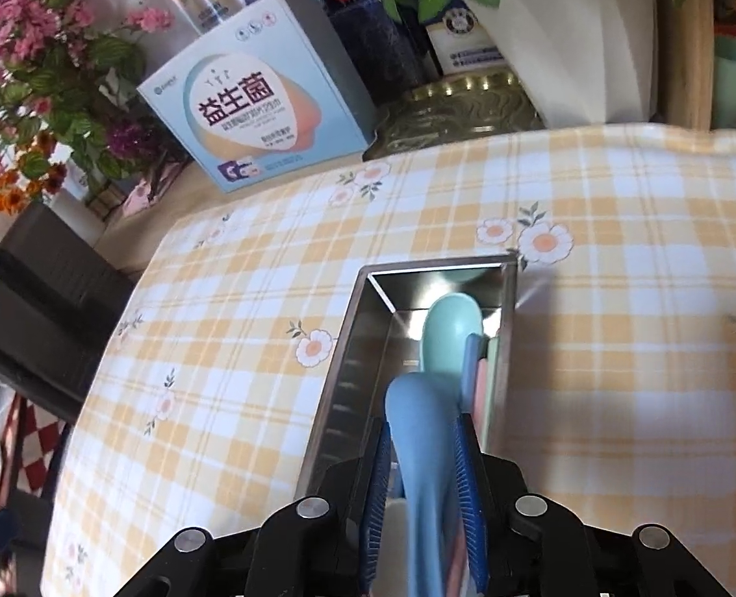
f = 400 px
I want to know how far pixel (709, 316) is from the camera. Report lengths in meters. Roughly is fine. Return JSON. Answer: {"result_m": 0.17}
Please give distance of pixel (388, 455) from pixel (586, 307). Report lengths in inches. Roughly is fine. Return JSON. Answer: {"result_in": 7}
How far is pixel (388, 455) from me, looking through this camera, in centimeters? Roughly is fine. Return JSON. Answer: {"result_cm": 11}
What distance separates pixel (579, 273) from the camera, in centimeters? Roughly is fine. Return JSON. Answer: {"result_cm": 23}
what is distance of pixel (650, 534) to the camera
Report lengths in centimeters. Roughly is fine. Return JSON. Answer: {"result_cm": 5}
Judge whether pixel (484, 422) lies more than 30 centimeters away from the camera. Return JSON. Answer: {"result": false}
